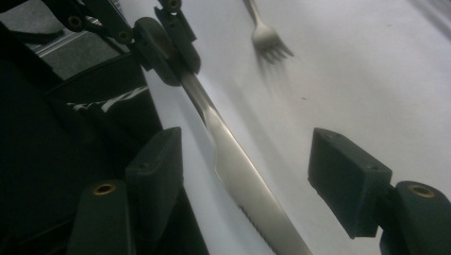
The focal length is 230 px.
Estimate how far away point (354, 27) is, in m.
0.198
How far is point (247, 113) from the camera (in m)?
0.193
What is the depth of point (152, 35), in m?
0.145
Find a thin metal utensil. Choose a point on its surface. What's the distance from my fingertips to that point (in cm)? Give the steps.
Where the fingertips would meet: at (243, 145), depth ≈ 11.2 cm
Thin metal utensil: at (272, 50), depth ≈ 20.5 cm
Forward = object depth - fingertip depth = 20.5 - 11.2 = 9.3 cm
Right of the fingertips ≈ 3.4 cm
Down from the fingertips ≈ -7.8 cm
Total distance = √(forward² + right² + down²) = √(9.3² + 3.4² + (-7.8)²) = 12.6 cm
